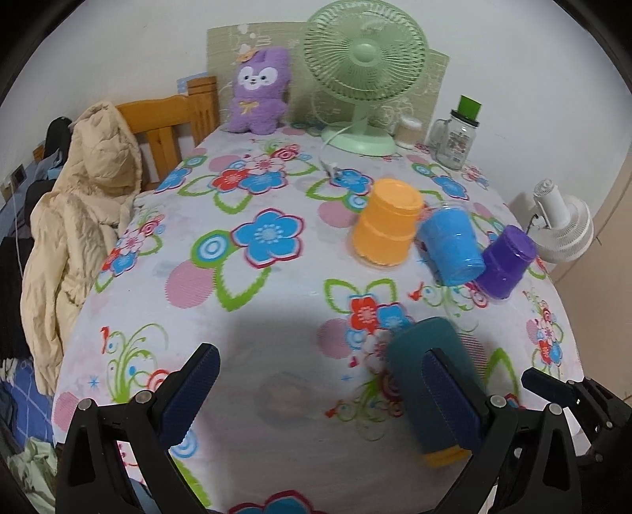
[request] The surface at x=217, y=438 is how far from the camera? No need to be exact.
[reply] The depth is 14 cm.
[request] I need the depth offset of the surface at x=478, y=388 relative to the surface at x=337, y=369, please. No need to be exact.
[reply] About -12 cm.
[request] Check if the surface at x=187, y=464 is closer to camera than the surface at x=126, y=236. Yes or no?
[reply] Yes.
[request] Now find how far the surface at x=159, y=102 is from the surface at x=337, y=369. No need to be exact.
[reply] Looks like 73 cm.
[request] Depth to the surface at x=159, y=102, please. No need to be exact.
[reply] That's 42 cm.
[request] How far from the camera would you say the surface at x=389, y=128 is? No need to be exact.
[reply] It's roughly 55 cm from the lens.
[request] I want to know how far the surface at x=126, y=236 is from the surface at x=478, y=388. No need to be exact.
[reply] Straight line: 39 cm.
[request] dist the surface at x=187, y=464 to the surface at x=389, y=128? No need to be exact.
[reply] I'd say 74 cm.
